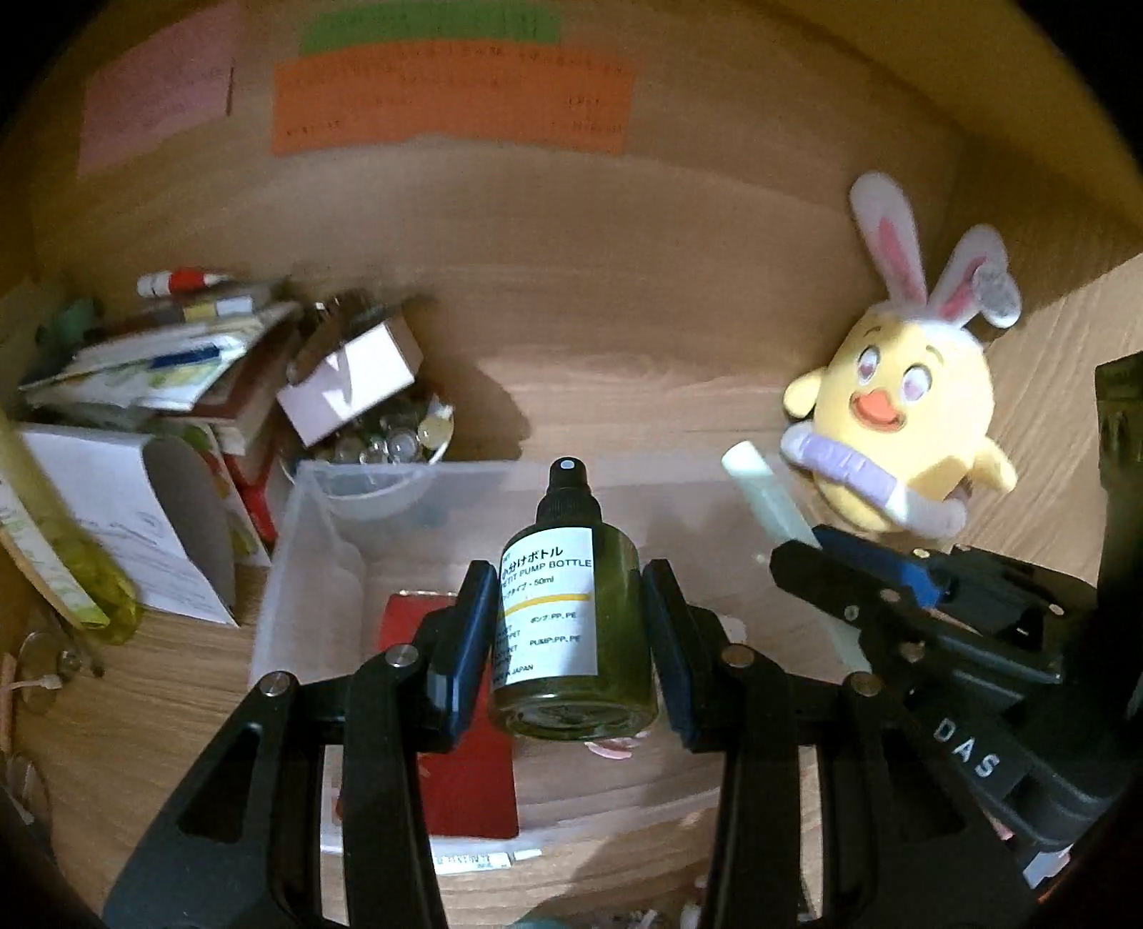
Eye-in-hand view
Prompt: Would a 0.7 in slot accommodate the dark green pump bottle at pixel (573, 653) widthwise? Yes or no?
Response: no

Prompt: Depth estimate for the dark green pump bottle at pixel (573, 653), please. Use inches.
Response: 3.4

